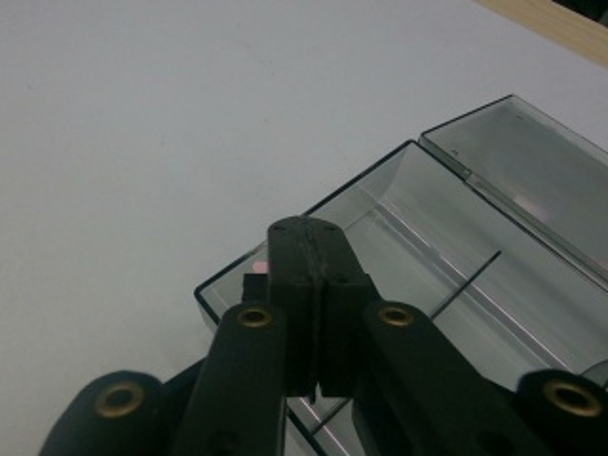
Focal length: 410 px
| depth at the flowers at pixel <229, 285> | no flowers in this image |
| lid (x, y) | <548, 181> |
| camera range to the spot at <67, 25> | 292 millimeters |
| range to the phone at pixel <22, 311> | phone not visible |
